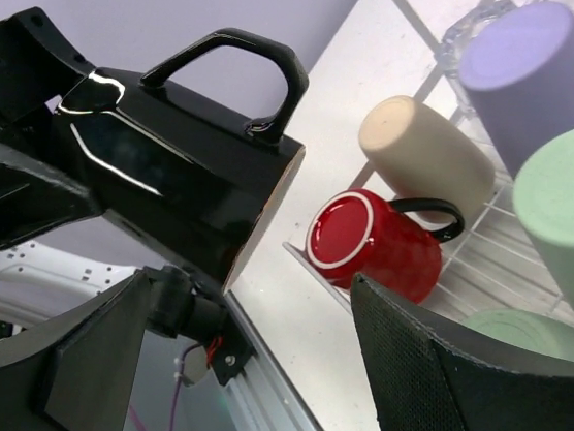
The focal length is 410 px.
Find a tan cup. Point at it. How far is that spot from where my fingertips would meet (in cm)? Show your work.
Where the fingertips would meet: at (248, 270), depth: about 14.9 cm
Tan cup: at (424, 157), depth: about 30.2 cm
Ahead = object depth - fingertip depth = 30.2 - 14.9 = 15.3 cm
Right of the fingertips: about 13.1 cm
Down from the fingertips: about -6.6 cm
Distance = sqrt(ahead^2 + right^2 + down^2) = sqrt(15.3^2 + 13.1^2 + (-6.6)^2) = 21.2 cm
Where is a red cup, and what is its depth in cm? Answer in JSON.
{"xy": [378, 244], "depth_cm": 29.5}
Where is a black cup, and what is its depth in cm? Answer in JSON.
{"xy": [172, 174], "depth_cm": 15.9}
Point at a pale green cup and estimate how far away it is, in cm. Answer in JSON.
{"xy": [548, 216], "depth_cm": 16.6}
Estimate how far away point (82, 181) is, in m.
0.172
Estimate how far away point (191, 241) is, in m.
0.160
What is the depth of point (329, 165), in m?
0.603
